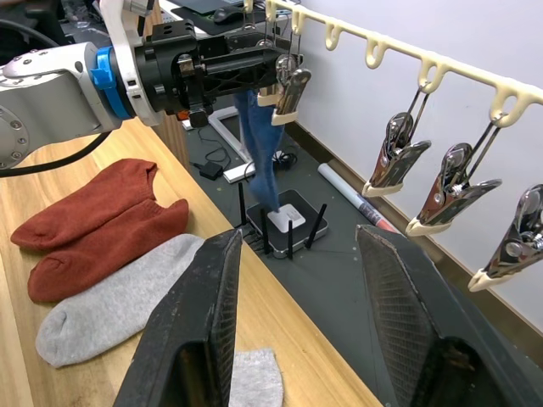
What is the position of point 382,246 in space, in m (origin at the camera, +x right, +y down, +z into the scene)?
(0.027, 0.012, 0.083)

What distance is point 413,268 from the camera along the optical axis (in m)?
0.070

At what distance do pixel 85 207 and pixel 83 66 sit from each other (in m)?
0.254

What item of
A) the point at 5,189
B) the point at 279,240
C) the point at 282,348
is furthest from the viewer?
the point at 279,240

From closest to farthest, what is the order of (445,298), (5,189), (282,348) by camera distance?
(445,298) → (282,348) → (5,189)

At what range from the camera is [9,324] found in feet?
1.096

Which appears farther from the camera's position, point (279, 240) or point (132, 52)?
point (279, 240)

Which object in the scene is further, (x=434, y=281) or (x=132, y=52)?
(x=132, y=52)

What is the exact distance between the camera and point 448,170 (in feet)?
0.675

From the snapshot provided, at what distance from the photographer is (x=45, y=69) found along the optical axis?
0.217 metres

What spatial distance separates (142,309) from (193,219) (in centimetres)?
13.2

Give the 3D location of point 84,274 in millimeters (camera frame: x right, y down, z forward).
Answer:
(-209, 82, 364)

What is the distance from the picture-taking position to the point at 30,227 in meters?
0.405

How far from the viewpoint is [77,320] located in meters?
0.330

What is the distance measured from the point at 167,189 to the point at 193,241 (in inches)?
4.46

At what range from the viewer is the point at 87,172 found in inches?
19.78

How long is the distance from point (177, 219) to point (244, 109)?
169mm

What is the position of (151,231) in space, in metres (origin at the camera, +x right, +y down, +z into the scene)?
(-0.148, 0.038, 0.402)

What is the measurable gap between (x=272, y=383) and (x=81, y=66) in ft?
0.954

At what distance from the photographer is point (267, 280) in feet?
1.209

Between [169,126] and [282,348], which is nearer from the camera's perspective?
[282,348]

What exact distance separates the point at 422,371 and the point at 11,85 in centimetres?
26.6

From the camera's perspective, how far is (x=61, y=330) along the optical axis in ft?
1.069
